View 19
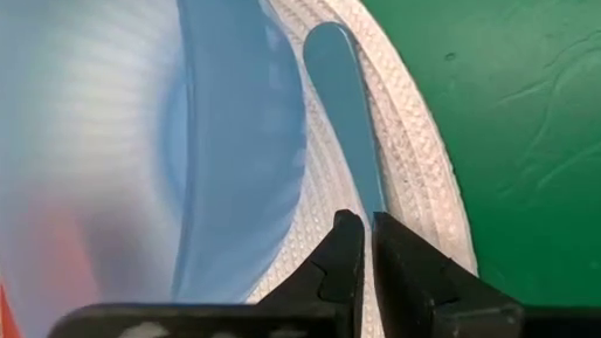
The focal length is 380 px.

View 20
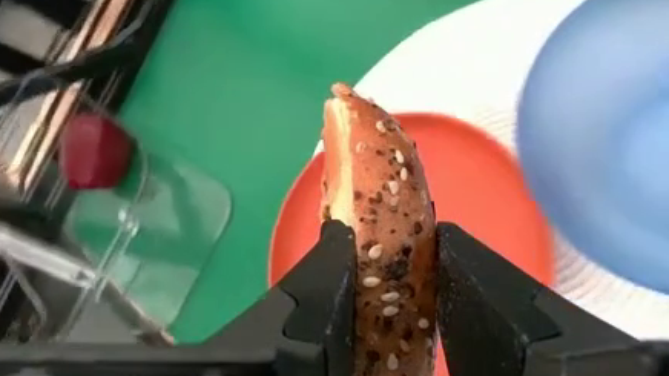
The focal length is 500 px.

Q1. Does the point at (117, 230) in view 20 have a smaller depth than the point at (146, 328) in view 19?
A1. no

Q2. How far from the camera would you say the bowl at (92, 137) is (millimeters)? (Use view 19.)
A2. approx. 203 millimeters

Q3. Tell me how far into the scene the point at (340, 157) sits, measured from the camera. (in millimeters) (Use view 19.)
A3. approx. 134 millimeters

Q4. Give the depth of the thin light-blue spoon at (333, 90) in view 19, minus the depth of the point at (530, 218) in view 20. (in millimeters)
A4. -182 millimeters

